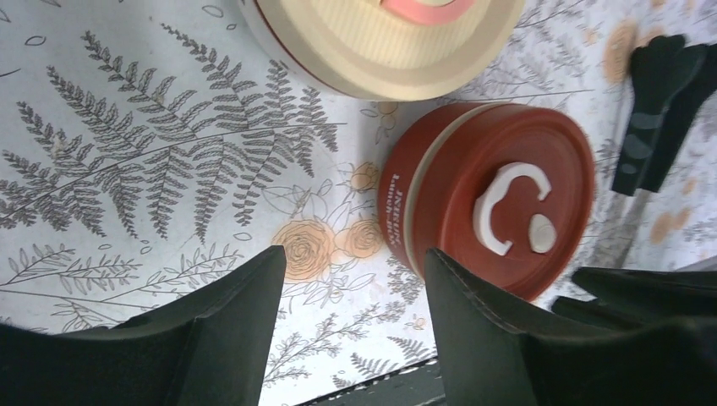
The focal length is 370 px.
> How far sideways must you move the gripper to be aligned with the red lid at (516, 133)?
right: 7.6 centimetres
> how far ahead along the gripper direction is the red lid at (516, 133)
5.7 centimetres
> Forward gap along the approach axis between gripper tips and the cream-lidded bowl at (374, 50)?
4.9 centimetres
